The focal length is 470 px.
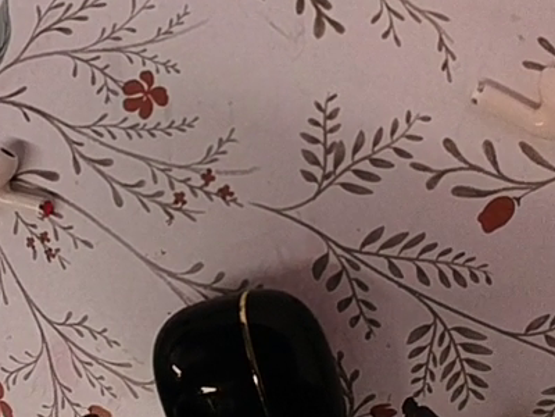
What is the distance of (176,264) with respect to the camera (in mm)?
128

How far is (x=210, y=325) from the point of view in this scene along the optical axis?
0.102m

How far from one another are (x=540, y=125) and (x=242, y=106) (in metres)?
0.079

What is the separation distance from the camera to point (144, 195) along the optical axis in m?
0.130

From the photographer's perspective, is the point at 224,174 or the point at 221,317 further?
the point at 224,174

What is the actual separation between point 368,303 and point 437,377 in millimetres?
28

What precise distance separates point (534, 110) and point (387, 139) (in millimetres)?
40

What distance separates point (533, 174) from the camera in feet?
0.364

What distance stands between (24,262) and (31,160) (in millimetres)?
33

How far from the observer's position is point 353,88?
0.391 ft

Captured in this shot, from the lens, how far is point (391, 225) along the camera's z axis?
0.387 feet

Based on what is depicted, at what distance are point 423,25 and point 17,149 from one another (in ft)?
0.425

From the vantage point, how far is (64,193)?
5.30 inches

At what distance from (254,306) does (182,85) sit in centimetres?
6.4

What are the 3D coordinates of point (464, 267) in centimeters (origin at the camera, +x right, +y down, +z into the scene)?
(4.8, 1.5, 11.5)

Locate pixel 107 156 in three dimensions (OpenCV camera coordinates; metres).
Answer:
(-0.050, -0.015, 0.132)

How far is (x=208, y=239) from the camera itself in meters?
0.126

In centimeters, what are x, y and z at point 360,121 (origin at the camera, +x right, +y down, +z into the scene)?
(2.1, -2.2, 11.9)

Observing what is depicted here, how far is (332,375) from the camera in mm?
102

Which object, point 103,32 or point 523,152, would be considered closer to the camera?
point 523,152

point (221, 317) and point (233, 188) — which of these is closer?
point (221, 317)
